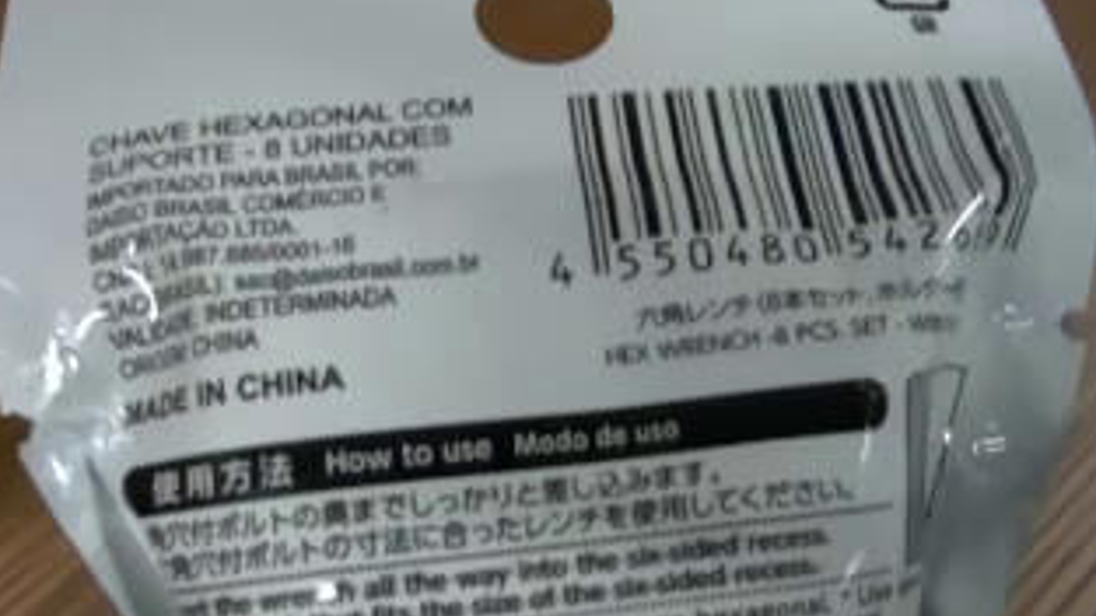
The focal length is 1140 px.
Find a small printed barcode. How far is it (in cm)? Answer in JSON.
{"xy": [828, 159], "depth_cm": 7.4}
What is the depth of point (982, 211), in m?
0.075
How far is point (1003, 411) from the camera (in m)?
0.075
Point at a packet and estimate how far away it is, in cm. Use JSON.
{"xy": [537, 369], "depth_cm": 6.8}
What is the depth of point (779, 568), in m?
0.070
